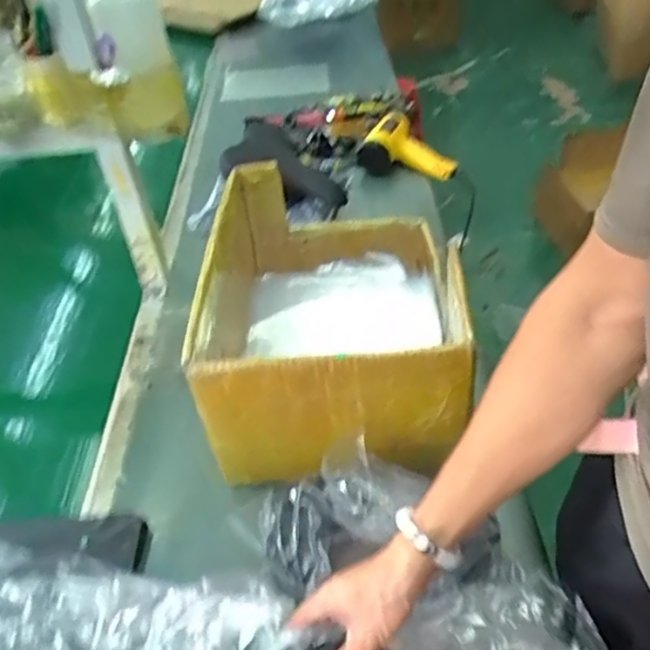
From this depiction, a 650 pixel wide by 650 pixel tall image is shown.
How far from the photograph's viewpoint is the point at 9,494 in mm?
1512

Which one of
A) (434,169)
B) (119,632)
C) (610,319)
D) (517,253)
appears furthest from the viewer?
(517,253)

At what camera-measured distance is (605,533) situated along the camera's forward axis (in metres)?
0.582

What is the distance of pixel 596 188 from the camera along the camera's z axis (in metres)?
2.240

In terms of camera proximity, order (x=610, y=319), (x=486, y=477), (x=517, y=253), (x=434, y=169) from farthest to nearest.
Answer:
(x=517, y=253)
(x=434, y=169)
(x=486, y=477)
(x=610, y=319)

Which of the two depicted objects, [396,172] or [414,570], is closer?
[414,570]

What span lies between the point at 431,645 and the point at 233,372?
1.013 feet

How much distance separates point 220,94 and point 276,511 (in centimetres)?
141.4

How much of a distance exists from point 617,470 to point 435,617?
21.3 centimetres

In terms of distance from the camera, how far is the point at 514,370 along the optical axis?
465 mm

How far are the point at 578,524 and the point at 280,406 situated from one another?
13.30 inches

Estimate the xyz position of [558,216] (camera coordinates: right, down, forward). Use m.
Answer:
(0.834, -0.387, 2.209)

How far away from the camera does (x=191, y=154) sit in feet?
4.920

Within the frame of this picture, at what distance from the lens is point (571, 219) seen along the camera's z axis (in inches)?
87.32

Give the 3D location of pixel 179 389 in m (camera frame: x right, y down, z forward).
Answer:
(-0.215, 0.096, 0.913)

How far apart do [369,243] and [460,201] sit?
1661 mm

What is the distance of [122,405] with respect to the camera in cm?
86.5

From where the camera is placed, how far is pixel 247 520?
0.633 m

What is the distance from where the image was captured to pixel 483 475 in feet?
1.544

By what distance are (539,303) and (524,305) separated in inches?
74.14

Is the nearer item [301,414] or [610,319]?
[610,319]

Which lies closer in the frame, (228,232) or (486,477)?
(486,477)

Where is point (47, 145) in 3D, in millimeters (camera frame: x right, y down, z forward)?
(-370, -240, 827)
